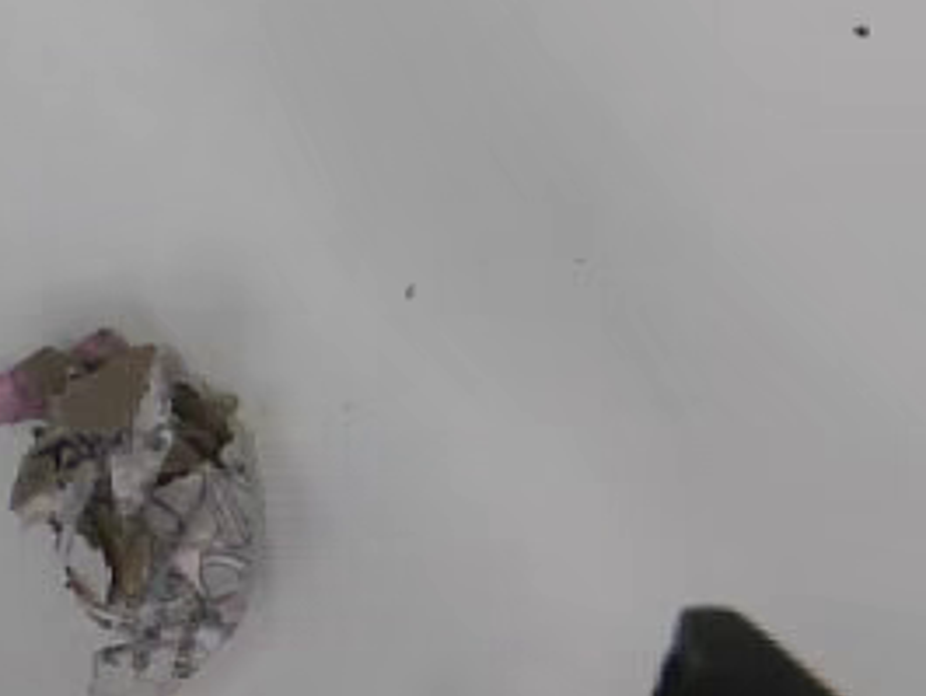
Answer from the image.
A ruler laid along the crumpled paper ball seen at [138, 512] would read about 2 inches.
